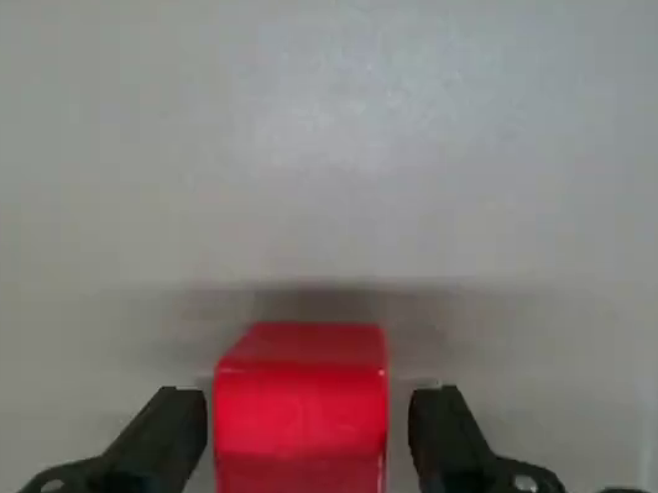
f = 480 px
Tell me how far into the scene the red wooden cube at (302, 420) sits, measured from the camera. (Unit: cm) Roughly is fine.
12 cm

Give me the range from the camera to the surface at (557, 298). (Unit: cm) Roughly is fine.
17 cm

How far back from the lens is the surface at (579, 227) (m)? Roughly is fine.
0.17 m

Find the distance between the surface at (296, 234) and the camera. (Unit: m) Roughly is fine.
0.17 m

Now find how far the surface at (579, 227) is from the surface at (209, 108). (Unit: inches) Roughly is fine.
5 in

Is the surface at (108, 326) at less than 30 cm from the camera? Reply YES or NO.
YES

